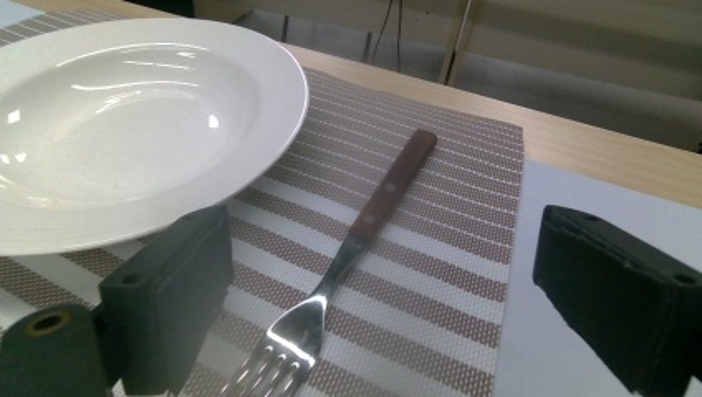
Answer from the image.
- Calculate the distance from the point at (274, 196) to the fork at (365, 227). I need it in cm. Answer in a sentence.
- It's about 5.7 cm.
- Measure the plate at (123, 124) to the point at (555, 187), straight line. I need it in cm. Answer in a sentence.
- My estimate is 27.6 cm.
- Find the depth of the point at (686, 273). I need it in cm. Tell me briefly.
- Approximately 6.3 cm.
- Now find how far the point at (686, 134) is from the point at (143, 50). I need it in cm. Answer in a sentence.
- I'd say 179.1 cm.
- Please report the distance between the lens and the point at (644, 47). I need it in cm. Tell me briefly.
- Maybe 109.4 cm.
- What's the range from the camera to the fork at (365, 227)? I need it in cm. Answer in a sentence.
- It's roughly 18.3 cm from the lens.
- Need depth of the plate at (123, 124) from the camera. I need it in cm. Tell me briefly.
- Approximately 23.0 cm.
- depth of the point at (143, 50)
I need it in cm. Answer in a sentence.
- It's 25.9 cm away.
